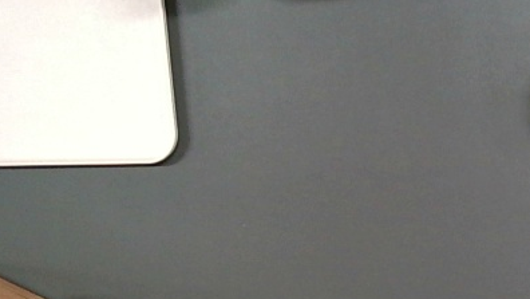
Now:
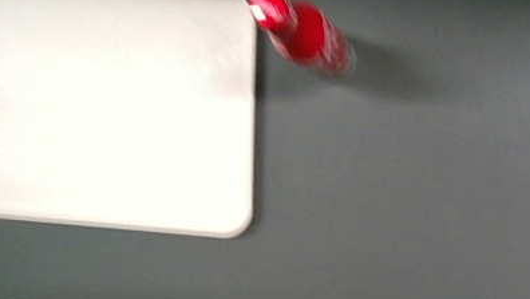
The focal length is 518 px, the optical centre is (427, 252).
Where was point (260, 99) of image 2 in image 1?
[171, 13]
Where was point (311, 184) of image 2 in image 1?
[234, 99]
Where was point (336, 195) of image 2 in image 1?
[262, 108]
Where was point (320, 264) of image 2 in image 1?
[254, 184]
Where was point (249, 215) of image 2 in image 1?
[175, 139]
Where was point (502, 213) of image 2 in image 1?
[435, 109]
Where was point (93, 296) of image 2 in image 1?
[28, 242]
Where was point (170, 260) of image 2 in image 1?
[101, 196]
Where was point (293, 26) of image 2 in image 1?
out of view
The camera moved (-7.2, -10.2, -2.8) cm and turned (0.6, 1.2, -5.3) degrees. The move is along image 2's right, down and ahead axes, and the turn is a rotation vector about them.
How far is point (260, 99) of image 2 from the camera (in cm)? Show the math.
Match in image 1: (171, 13)
Lens distortion: small
With the camera's turn undone = (171, 13) rotated by (-0.6, -1.2, 5.3) degrees = (182, -6)
Disparity in y = -6 - 99 = -105 px
Pixels from centre = -6 - 252 = -258 px
Depth = (focal length · move down - pixels from centre · move ahead) / disparity = (518 · (-10.2) - (-258) · (-2.8)) / (-105) = (-5283.6 - 722.4) / (-105) = -6006 / (-105) = 57.2 cm
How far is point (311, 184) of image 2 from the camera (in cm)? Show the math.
Match in image 1: (234, 99)
Lens distortion: small
With the camera's turn undone = (234, 99) rotated by (-0.6, -1.2, 5.3) degrees = (237, 86)
Disparity in y = 86 - 184 = -98 px
Pixels from centre = 86 - 252 = -166 px
Depth = (focal length · move down - pixels from centre · move ahead) / disparity = (518 · (-10.2) - (-166) · (-2.8)) / (-98) = (-5283.6 - 464.8) / (-98) = -5748.4 / (-98) = 58.7 cm
